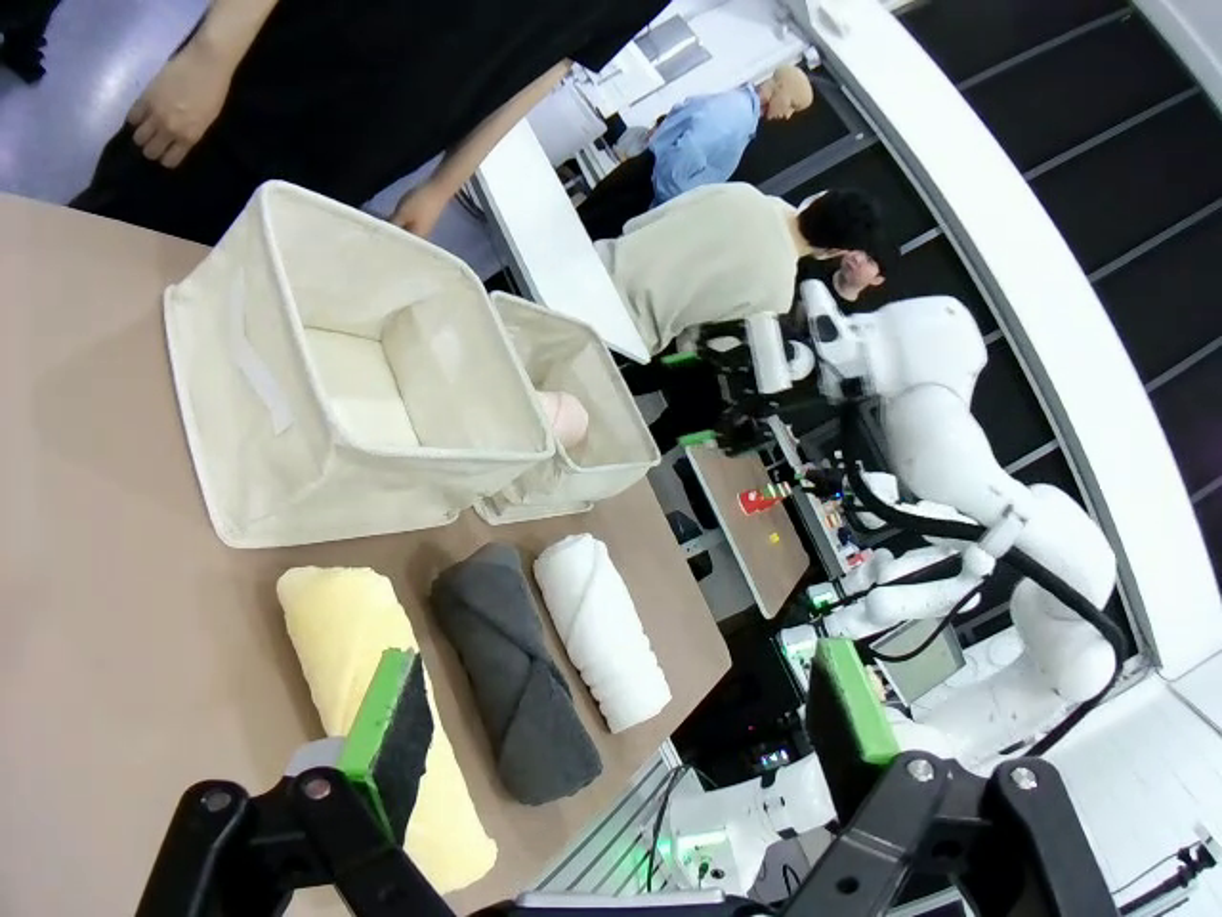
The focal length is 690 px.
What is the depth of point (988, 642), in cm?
398.2
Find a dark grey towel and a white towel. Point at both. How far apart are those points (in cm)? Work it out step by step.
Dark grey towel: at (485, 610), depth ≈ 53.1 cm
White towel: at (587, 600), depth ≈ 69.3 cm
Offset in the image plane ≈ 7.8 cm
Depth offset = 69.3 - 53.1 = 16.2 cm
Distance = √(offset in the image plane² + depth offset²) = √(7.8² + 16.2²) = 18.0 cm
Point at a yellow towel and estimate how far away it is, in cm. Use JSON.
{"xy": [346, 616], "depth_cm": 40.1}
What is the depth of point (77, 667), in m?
0.276
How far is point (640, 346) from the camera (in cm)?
169.3
